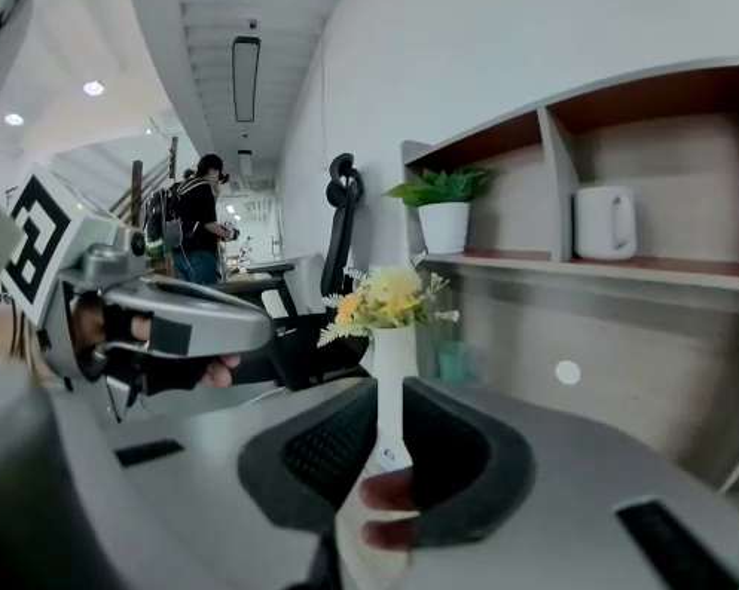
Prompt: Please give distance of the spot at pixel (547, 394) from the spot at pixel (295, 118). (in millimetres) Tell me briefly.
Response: approx 2987 mm

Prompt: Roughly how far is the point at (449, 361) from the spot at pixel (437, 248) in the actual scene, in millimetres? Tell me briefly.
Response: About 279 mm, straight-line.

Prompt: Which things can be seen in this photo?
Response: A vase of flowers, a potted plant, a white mug, a shelf, a desk, a black chair, a person wearing a backpack, ceiling lights, and gripper devices.

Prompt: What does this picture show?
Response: A gripper reaches toward a white vase of yellow flowers at a grey desk with a shelf, while a person with a backpack stands in the background of a bright room.

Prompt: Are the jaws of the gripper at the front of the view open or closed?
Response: Partly open

